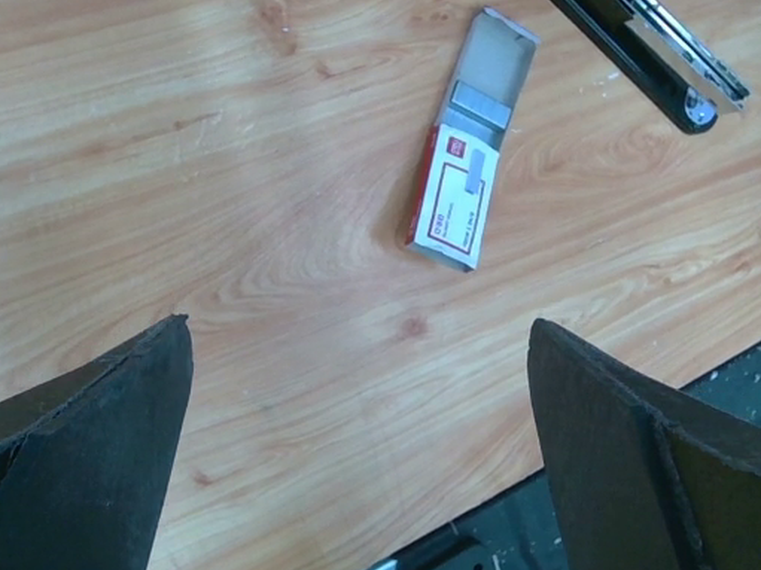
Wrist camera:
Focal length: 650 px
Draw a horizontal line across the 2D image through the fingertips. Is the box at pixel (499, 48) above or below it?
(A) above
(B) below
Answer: A
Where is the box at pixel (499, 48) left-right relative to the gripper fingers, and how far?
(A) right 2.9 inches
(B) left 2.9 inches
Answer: A
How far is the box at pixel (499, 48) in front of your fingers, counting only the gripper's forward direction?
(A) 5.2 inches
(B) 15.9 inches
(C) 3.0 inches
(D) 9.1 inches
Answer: D
